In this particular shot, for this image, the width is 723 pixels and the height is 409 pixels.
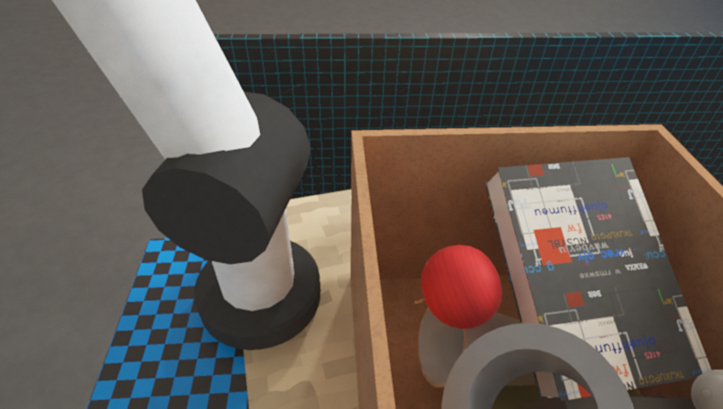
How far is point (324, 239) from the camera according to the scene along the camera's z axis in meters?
0.612

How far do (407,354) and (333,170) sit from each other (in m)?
0.559

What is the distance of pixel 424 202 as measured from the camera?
0.472 metres

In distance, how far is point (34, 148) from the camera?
207.3cm

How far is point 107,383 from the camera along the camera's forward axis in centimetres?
46.0

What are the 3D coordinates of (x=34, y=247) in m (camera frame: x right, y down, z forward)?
(-1.197, 0.158, 1.643)

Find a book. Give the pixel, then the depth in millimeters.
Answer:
(594, 270), 353 millimeters

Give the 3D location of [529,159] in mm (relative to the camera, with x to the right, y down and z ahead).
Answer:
(166, -44, 442)

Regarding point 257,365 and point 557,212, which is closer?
point 557,212

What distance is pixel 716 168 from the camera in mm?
1054

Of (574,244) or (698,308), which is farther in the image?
(698,308)

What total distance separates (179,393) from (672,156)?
0.526 m

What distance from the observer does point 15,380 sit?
1284 millimetres

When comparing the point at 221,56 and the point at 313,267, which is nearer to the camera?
the point at 221,56

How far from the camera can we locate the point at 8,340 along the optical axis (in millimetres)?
1373

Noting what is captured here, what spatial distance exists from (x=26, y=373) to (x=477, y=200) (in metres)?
1.456

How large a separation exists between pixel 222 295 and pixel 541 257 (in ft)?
1.103

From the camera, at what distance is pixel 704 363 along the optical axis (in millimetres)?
335
